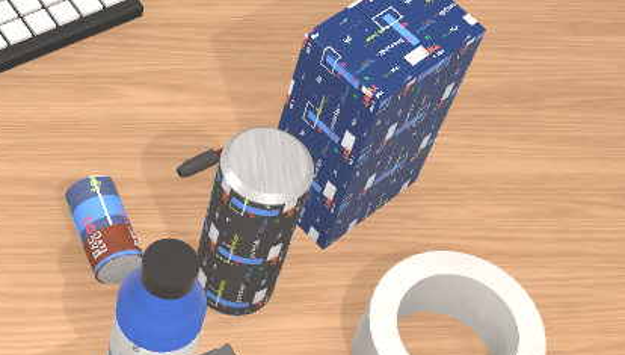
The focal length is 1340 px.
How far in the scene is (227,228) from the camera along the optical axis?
0.76 meters

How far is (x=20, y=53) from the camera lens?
2.971ft

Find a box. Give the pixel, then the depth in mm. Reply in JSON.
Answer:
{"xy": [375, 97], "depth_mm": 754}

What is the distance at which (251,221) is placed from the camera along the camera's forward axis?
2.448ft

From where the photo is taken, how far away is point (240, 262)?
78.1 cm

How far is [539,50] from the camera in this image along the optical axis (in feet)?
3.35

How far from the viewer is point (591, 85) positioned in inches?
39.83

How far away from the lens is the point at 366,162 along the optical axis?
0.81m
